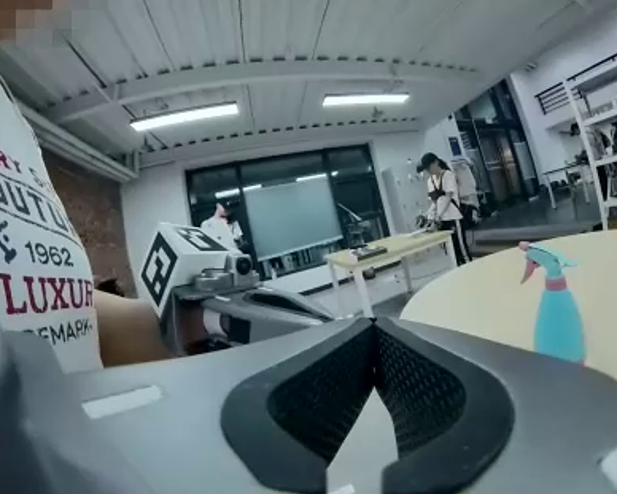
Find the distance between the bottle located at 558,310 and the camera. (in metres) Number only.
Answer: 0.24
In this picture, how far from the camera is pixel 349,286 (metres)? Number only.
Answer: 3.99
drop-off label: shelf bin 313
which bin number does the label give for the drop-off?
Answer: the label says bin 313.
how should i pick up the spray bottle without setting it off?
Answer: grip it around the body and keep clear of the trigger.
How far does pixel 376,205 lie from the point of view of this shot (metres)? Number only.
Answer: 4.69
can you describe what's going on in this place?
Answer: it's a bright indoor workspace with a white ribbed ceiling, strip lights and big dark-framed windows. a few people are around the room, including one in a dark cap standing at a table. up close there's a gripper, another device with black and white square markers, and a round table with a spray bottle on it.
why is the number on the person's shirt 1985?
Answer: it's not, the shirt says 1962.
